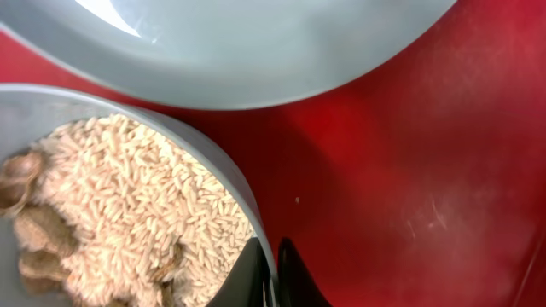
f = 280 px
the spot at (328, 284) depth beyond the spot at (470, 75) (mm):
29
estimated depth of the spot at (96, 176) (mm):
98
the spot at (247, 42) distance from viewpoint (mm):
99
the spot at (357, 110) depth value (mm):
115
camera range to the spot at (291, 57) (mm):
101
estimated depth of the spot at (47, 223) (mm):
99
